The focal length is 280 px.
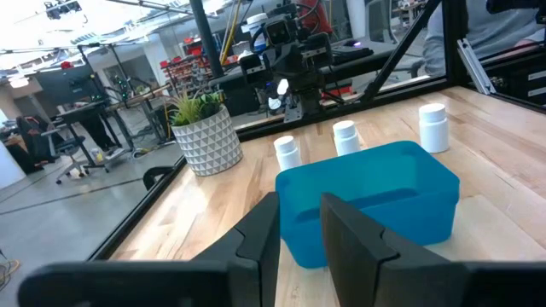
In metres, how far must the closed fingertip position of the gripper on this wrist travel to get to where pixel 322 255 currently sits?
0.258

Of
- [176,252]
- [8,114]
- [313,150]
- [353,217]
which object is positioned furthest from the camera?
[8,114]

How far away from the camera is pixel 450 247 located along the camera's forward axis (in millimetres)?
332

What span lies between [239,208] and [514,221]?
0.424 metres

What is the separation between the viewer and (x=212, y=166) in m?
0.710

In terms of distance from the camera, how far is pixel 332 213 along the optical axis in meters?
0.088

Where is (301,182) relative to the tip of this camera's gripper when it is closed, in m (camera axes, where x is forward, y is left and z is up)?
(0.319, -0.030, -0.023)

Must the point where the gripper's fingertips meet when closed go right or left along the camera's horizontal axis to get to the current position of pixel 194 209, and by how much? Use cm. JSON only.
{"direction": "left", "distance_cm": 18.6}

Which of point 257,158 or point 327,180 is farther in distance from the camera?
point 257,158

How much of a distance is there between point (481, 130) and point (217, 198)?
0.567 meters

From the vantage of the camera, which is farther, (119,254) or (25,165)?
(25,165)

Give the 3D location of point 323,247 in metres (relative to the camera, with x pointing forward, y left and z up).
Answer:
(0.336, -0.059, -0.112)

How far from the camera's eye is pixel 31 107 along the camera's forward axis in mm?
4495

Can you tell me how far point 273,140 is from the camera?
2.872 feet

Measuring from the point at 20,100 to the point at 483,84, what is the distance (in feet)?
19.805

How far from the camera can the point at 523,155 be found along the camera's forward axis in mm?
445

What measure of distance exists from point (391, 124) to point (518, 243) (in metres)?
0.429

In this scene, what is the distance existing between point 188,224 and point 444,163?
48.8 cm

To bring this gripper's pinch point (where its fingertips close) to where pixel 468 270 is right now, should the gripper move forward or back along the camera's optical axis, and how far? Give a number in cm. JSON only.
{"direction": "back", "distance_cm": 7.4}

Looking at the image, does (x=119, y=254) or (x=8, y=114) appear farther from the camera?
(x=8, y=114)

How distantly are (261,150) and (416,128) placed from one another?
41.6 centimetres

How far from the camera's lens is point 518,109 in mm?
597

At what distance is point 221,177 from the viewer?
716 mm

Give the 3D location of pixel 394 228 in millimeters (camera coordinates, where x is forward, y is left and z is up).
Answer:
(321, -139, -84)

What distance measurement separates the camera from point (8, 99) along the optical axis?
14.482 feet

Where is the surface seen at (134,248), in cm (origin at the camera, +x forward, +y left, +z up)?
(51.4, 26.5, -17.4)

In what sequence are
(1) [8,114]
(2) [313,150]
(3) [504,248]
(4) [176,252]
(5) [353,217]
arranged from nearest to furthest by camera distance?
(5) [353,217]
(3) [504,248]
(4) [176,252]
(2) [313,150]
(1) [8,114]
